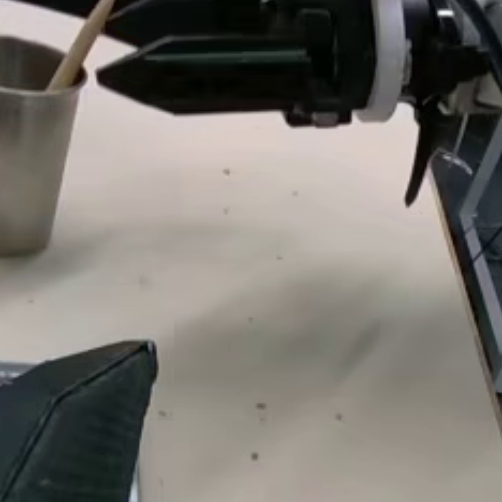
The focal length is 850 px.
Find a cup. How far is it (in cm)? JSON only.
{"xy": [5, 129], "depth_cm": 35.3}
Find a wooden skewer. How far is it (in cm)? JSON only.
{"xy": [67, 71], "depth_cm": 37.2}
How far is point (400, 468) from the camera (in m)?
0.338
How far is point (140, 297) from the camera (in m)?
0.383
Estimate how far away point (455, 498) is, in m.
0.334
